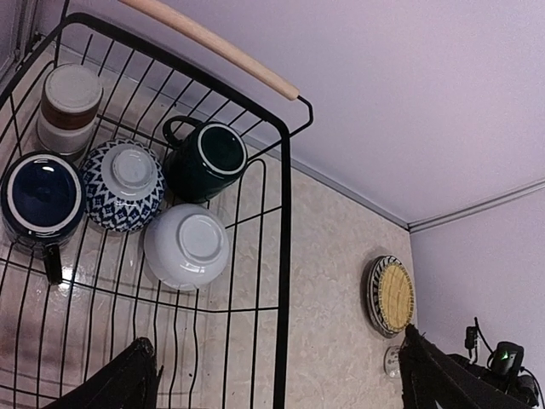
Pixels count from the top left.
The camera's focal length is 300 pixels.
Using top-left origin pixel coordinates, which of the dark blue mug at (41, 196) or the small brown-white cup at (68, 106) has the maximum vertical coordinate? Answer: the dark blue mug
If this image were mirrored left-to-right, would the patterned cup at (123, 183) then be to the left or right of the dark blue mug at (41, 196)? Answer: left
